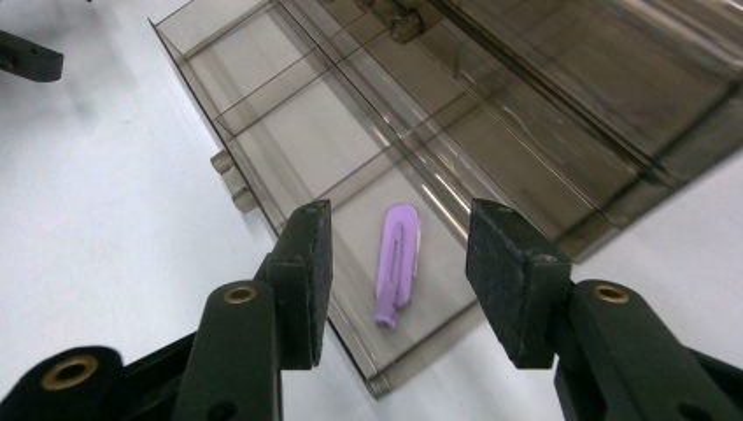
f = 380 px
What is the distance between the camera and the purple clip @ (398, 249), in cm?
The camera sees the purple clip @ (398, 249) at a depth of 16.6 centimeters.
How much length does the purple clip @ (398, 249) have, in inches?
The true length of the purple clip @ (398, 249), not its pixel size, is 2.1 inches.
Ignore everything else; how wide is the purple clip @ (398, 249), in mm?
A grasp on the purple clip @ (398, 249) requires a jaw opening of about 16 millimeters.
